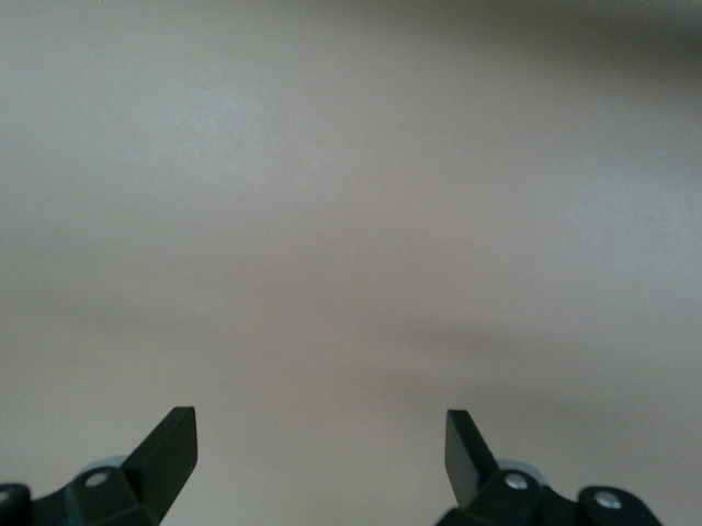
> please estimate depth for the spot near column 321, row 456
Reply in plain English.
57.4 cm.
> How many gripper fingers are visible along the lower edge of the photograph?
Two fingers
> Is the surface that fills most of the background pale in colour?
Yes, the background surface is pale.
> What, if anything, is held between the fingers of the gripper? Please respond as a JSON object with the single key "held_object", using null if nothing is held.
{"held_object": null}
